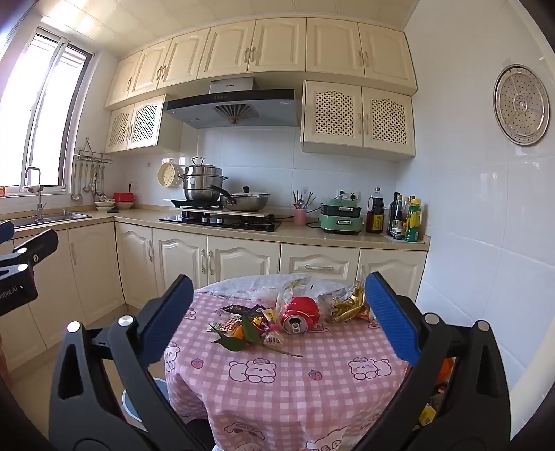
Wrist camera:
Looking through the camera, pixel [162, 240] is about 1.176 meters away.
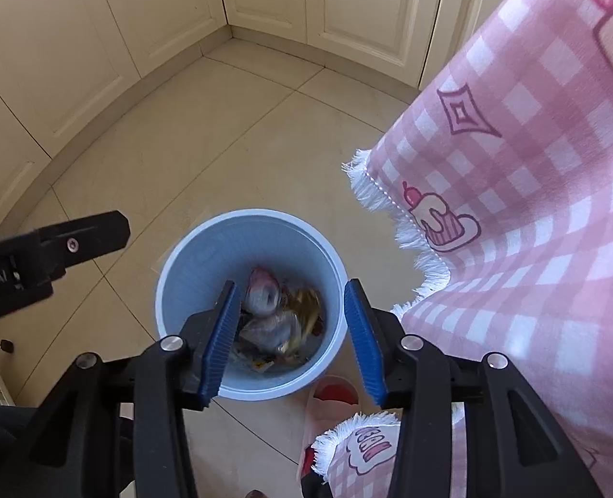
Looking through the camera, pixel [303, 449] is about 0.480 meters away.
